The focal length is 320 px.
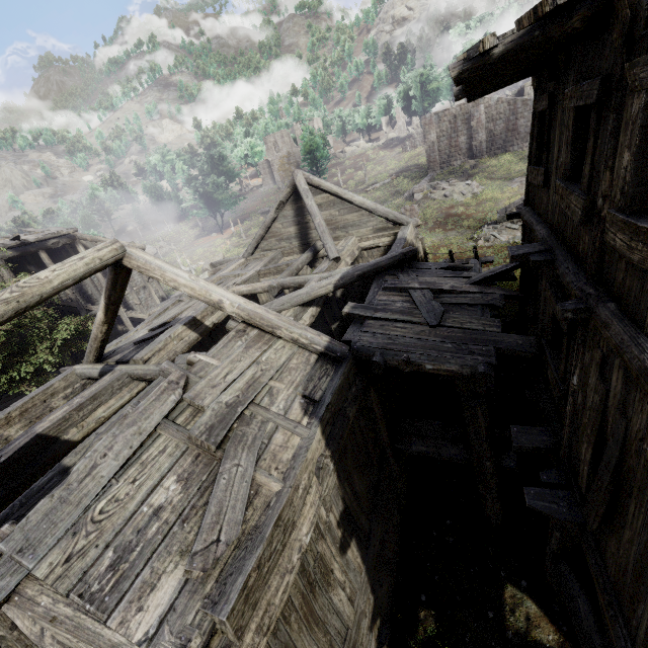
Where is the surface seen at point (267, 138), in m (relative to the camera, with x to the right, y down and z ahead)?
(-13.43, -44.41, 77.44)

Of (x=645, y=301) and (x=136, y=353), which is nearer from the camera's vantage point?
(x=645, y=301)

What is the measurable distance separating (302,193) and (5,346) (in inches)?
547

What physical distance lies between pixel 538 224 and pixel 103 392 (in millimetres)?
10539

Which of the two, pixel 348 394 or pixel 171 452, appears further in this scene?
pixel 348 394

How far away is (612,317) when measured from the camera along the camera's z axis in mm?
3027

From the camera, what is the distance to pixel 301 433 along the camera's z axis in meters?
4.93

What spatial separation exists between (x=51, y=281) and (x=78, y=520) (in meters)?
4.08

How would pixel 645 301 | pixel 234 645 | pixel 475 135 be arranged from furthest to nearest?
pixel 475 135
pixel 234 645
pixel 645 301

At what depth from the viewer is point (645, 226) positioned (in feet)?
8.02

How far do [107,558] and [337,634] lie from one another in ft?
11.9

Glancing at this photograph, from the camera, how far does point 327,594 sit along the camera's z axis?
469 centimetres

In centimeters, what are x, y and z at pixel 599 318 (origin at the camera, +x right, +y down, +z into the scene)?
(270, -5, 317)

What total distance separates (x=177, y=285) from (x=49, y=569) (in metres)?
4.69

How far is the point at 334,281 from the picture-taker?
30.8 ft

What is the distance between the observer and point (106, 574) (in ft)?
10.7

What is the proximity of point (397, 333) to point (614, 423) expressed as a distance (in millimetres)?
3954

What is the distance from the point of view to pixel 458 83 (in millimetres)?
3586

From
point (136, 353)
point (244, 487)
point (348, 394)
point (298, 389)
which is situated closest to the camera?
point (244, 487)

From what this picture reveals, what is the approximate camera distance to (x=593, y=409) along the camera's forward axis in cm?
355

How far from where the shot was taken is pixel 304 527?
4.23 m

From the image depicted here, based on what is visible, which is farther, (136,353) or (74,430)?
(136,353)

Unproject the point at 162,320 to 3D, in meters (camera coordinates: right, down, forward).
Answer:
(-5.88, -0.13, 11.80)
